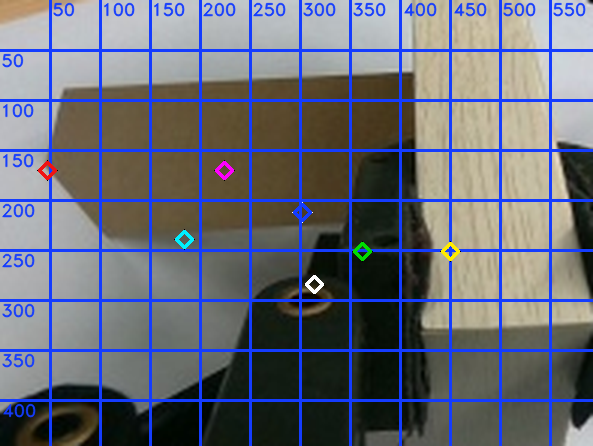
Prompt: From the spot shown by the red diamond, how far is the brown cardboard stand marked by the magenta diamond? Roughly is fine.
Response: 8cm

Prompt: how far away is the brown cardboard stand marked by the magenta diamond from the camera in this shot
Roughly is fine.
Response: 28cm

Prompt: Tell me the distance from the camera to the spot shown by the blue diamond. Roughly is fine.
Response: 27cm

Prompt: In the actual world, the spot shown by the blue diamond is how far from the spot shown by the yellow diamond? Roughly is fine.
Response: 19cm

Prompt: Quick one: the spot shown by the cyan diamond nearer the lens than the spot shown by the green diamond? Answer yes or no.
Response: No

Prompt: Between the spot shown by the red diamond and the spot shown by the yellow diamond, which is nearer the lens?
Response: The spot shown by the yellow diamond

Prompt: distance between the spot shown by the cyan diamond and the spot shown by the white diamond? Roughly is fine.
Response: 23cm

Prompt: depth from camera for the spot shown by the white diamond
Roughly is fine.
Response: 8cm

